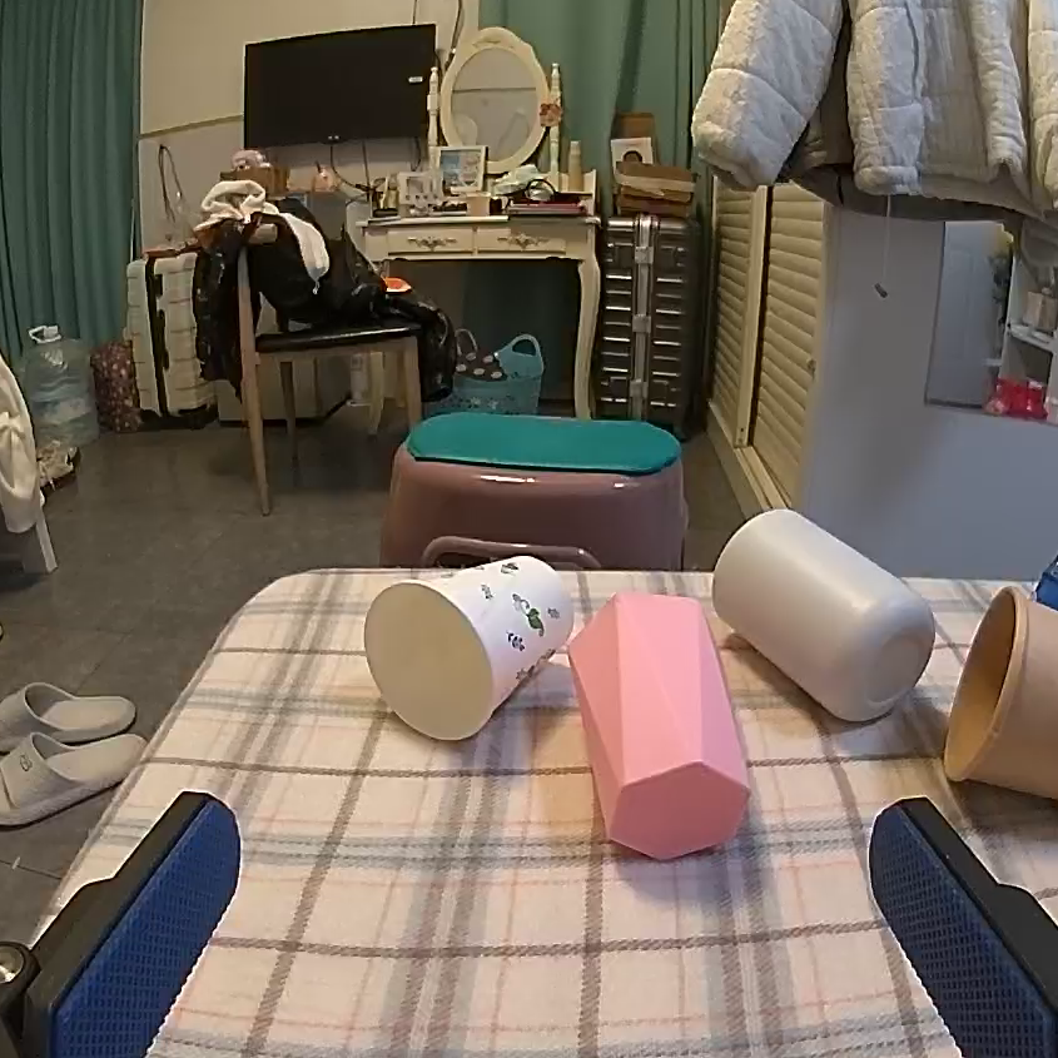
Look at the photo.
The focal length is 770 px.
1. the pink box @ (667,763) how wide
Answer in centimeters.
I'd put it at 5.4 cm.
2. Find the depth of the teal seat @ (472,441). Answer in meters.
Depth: 0.858 m.
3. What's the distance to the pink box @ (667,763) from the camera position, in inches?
I'd estimate 9.9 in.
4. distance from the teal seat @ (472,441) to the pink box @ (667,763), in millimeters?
It comes to 659 mm.
